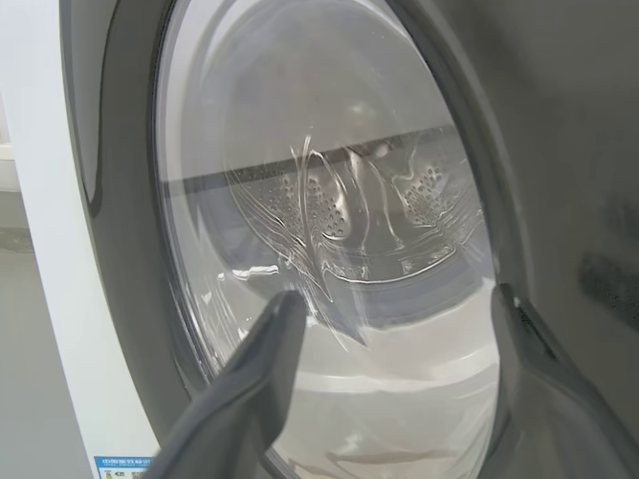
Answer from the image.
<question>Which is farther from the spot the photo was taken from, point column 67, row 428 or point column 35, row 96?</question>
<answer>Depth comparison of point column 67, row 428 and point column 35, row 96: the farther is point column 67, row 428.</answer>
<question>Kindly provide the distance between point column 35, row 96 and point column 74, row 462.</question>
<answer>The Euclidean distance from point column 35, row 96 to point column 74, row 462 measures 540 mm.</answer>
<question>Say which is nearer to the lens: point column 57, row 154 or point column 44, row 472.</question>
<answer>When point column 57, row 154 and point column 44, row 472 are compared by distance to the camera, the closer is point column 57, row 154.</answer>
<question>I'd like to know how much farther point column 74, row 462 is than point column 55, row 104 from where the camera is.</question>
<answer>The depth of point column 74, row 462 minus the depth of point column 55, row 104 comes out to 323 mm.</answer>
